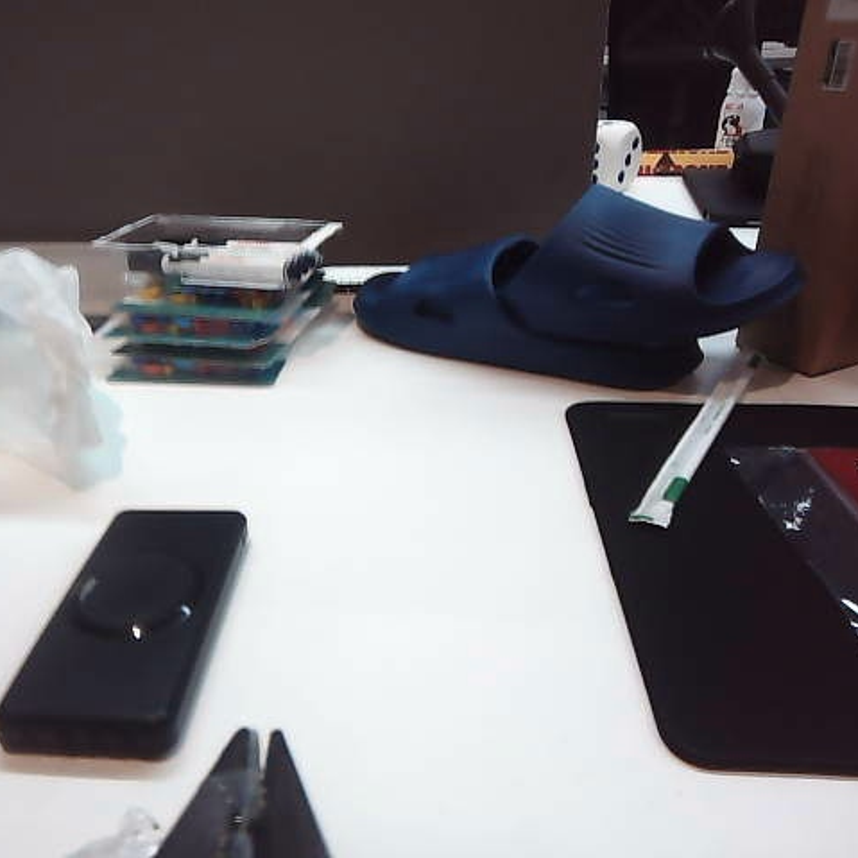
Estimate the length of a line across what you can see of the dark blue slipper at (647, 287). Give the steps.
Actual size ~ 9.6 cm
Endpoints: (629, 344), (671, 213)
Apparent size = sqrt((671 - 629)**2 + (344 - 213)**2) = 138 px
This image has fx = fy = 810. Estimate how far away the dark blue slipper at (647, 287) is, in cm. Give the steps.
Depth = focal length * actual size / apparent size = 810 * 9.6 / 138 = 56.3 cm
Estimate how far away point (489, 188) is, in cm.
72.3
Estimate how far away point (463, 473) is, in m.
0.464
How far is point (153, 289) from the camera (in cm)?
64.7
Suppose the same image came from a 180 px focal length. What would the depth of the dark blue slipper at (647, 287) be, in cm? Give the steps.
Depth = focal length * actual size / apparent size = 180 * 9.6 / 138 = 12.5 cm
